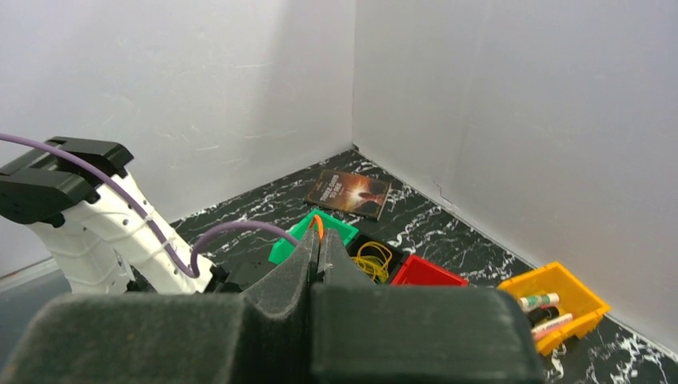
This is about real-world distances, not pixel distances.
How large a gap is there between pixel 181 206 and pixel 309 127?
1.397 ft

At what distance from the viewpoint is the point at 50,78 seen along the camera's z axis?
624mm

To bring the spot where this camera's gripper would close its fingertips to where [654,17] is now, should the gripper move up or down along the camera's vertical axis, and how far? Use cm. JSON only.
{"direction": "up", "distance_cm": 27.8}

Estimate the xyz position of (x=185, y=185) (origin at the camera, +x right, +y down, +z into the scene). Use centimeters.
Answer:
(-40.3, -2.7, 90.1)

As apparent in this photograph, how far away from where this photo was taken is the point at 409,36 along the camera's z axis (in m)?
0.85

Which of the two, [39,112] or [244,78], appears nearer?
[39,112]

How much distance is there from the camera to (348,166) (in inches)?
43.00

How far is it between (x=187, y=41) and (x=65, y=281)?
1.906 ft

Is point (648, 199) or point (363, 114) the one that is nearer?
point (648, 199)

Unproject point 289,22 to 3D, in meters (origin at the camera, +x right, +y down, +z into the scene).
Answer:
(-0.124, -0.424, 0.846)

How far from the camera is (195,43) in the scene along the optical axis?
74.2 centimetres

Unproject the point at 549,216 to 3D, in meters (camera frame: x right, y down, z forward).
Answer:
(0.448, 0.044, 0.734)

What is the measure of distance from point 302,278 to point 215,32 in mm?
809

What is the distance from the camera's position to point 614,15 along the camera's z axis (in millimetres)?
536

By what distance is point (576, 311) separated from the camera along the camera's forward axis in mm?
663

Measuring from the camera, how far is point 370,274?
73.1cm

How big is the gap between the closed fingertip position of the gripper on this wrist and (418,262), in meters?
0.57

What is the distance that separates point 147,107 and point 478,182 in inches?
30.73

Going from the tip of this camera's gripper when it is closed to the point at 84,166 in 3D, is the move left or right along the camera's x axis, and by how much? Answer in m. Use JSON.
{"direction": "left", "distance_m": 0.273}

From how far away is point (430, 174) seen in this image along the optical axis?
3.155ft

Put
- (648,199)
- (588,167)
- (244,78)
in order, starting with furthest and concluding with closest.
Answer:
(244,78)
(588,167)
(648,199)

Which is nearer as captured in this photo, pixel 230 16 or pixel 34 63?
pixel 34 63

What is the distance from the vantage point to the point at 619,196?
0.62 meters

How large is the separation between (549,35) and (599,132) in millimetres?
193

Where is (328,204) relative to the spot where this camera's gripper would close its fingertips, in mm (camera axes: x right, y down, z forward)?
(-23, 6, 778)

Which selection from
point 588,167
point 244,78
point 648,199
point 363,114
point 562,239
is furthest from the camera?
point 363,114

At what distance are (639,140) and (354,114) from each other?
736 mm
